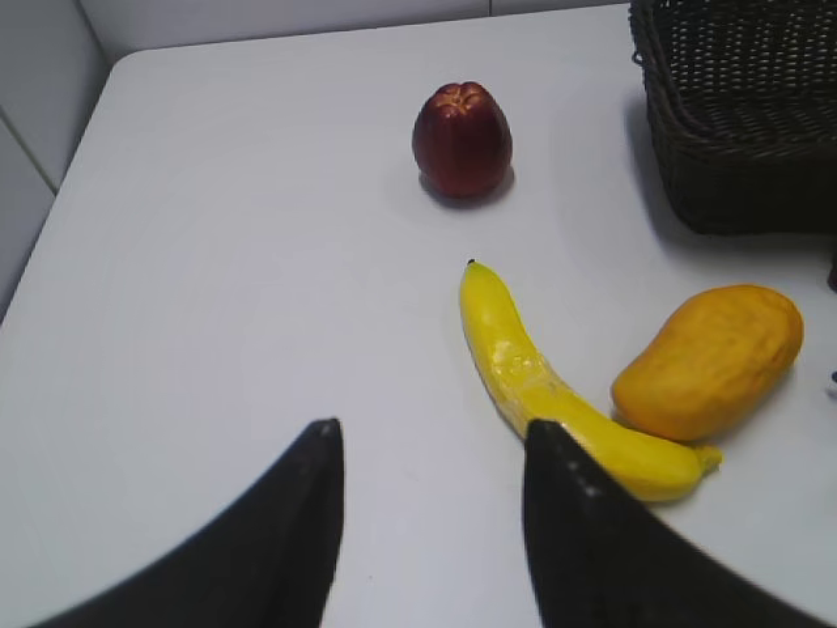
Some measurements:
* **the basket at (759, 177) left-right relation to gripper:** right
* **the banana at (565, 410) distance (gripper tips):** 9.7 inches
